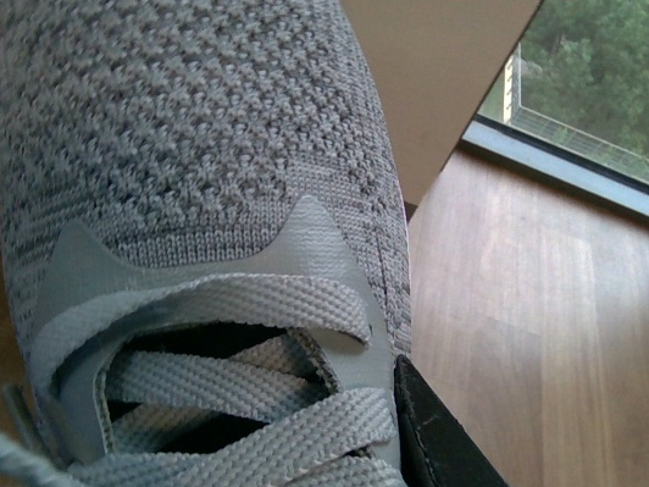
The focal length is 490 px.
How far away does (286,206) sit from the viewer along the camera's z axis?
8.2 centimetres

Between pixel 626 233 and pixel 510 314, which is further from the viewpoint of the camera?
pixel 626 233

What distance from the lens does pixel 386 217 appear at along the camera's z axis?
98 millimetres

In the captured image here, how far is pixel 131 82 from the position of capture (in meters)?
0.086

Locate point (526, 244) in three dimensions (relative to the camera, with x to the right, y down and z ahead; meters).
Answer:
(0.372, 0.002, 0.876)

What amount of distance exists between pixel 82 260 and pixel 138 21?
44 mm

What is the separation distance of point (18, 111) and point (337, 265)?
0.066m

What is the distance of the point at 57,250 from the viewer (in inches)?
3.30

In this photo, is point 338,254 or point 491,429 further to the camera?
point 491,429

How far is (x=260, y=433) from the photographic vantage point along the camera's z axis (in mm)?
64

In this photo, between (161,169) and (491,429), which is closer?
(161,169)

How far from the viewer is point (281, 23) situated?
0.097 meters

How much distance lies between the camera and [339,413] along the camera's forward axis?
2.66 inches

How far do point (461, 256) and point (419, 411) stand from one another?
771 mm

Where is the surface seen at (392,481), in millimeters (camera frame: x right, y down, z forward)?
(9, 32, 64)

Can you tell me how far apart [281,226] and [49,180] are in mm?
42

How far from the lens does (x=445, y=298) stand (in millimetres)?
751
